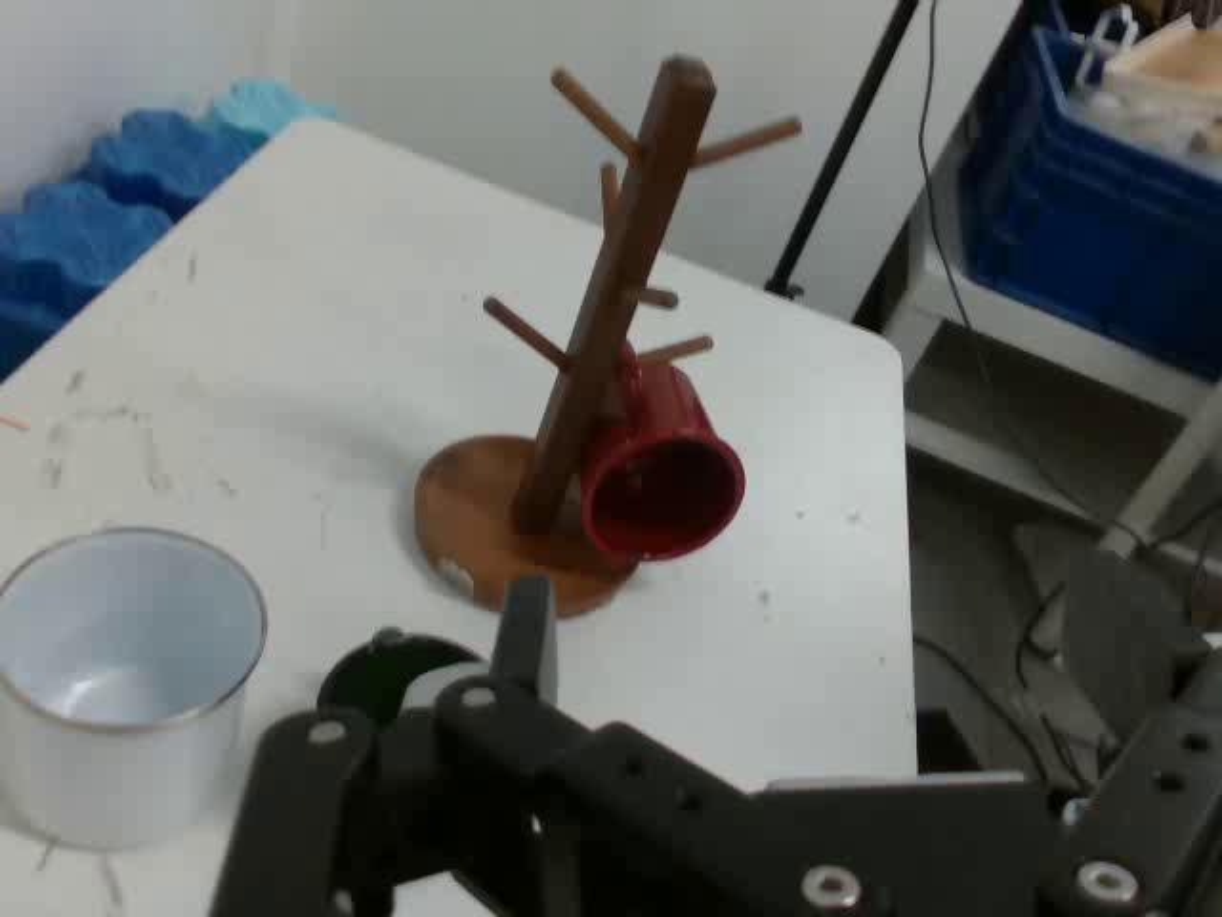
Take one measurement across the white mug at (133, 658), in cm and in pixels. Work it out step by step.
Real size ~ 13.7 cm
Edges: (133, 528), (133, 847)
Size in the image = 847 - 528 = 319 px
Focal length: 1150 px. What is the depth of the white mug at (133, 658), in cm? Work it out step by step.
Distance from the camera = focal length * real size / size in the image = 1150 * 13.7 / 319 = 49.4 cm
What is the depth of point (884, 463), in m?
0.971
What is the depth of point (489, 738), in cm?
12.8
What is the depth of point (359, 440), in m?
0.762
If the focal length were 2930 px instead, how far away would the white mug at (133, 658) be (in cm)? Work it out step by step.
Distance from the camera = focal length * real size / size in the image = 2930 * 13.7 / 319 = 125.8 cm
